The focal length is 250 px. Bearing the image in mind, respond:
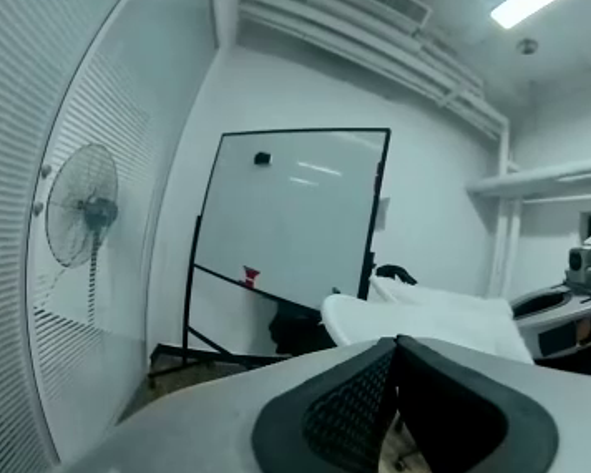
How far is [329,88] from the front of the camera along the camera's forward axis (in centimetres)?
195.1

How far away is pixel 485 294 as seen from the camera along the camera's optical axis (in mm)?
2171

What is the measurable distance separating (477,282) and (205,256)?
260.8 cm

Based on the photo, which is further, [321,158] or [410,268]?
[410,268]

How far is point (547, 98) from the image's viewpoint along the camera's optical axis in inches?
57.34

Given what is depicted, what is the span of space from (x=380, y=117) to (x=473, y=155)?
1.226m

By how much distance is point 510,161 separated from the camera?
1754 millimetres

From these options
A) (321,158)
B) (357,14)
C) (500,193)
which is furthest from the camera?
(500,193)

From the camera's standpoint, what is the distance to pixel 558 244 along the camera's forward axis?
1457mm

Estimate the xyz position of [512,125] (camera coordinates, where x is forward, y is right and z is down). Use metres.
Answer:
(1.865, 2.266, -1.233)

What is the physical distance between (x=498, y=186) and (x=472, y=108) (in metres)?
0.835

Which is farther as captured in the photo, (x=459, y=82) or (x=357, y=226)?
(x=459, y=82)

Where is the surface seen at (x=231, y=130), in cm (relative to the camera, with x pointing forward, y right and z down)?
(185.7, -50.7, -77.4)

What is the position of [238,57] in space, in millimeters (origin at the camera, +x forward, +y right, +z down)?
(1817, -547, -1398)

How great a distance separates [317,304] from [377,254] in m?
1.124

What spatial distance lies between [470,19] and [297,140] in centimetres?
180.6

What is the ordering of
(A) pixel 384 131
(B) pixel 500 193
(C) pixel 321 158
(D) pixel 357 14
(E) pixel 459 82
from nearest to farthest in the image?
(A) pixel 384 131 → (C) pixel 321 158 → (D) pixel 357 14 → (E) pixel 459 82 → (B) pixel 500 193

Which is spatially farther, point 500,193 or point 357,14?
point 500,193

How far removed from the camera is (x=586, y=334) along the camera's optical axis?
0.095 metres

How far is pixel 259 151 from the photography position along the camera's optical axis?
141.1cm

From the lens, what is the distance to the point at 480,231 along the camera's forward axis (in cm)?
224.0

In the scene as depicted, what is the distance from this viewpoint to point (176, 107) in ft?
4.526

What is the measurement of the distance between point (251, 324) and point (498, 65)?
3.268 meters
